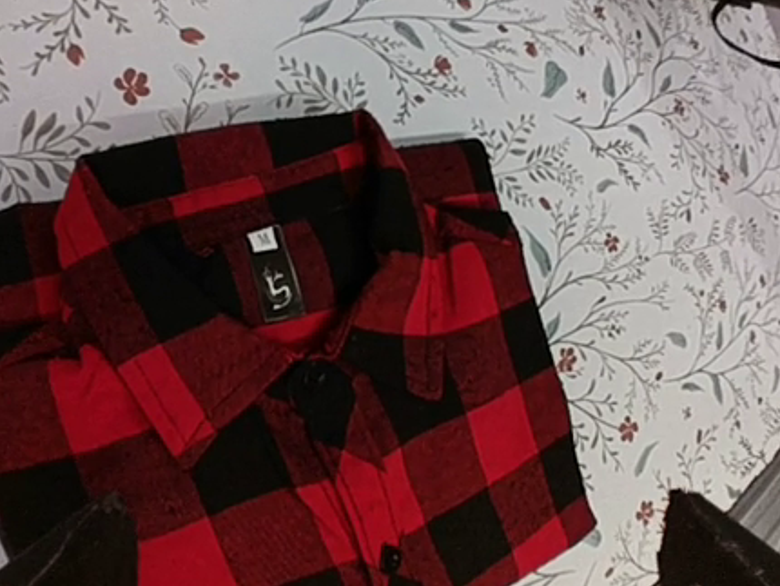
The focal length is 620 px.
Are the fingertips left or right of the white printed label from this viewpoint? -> right
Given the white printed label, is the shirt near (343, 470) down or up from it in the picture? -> down
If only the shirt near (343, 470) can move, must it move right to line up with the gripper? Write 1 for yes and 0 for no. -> 1
